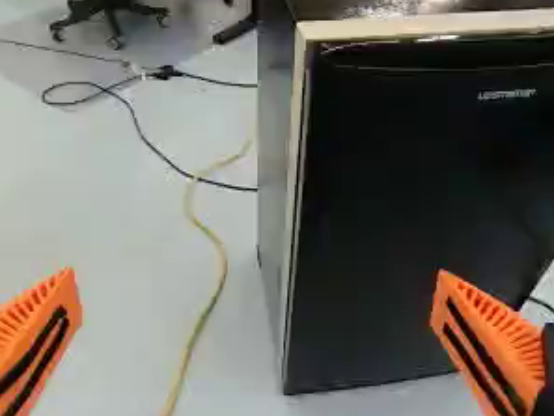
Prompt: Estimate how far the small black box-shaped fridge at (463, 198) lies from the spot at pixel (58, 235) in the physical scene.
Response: Approximately 114.8 cm.

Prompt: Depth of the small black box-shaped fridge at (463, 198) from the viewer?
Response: Approximately 63.9 cm.

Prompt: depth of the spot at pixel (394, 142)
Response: Approximately 54.9 cm.

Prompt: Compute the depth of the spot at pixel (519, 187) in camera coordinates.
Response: Approximately 64.3 cm.

